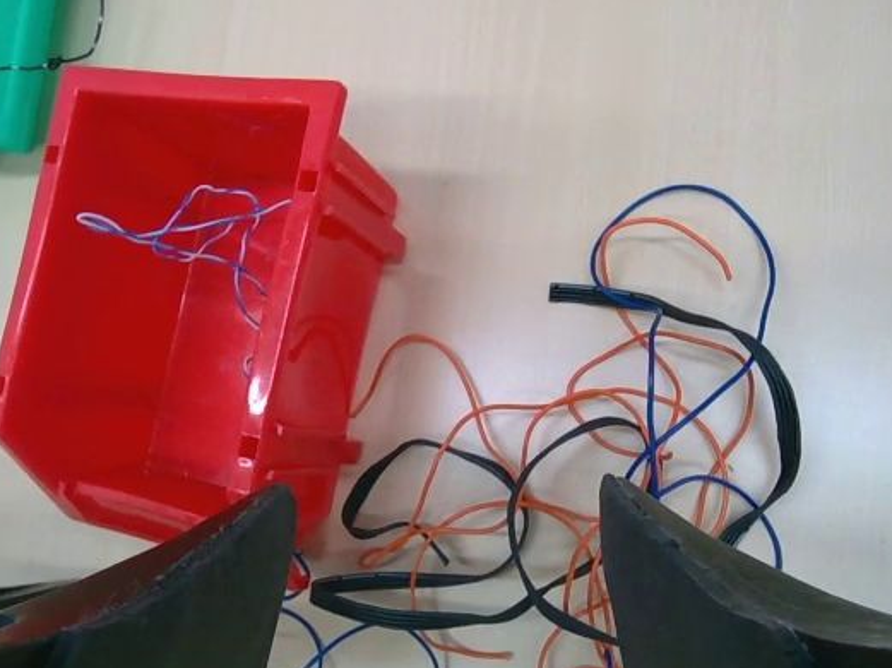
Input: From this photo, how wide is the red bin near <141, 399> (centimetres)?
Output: 13.0 cm
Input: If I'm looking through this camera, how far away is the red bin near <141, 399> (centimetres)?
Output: 30.8 cm
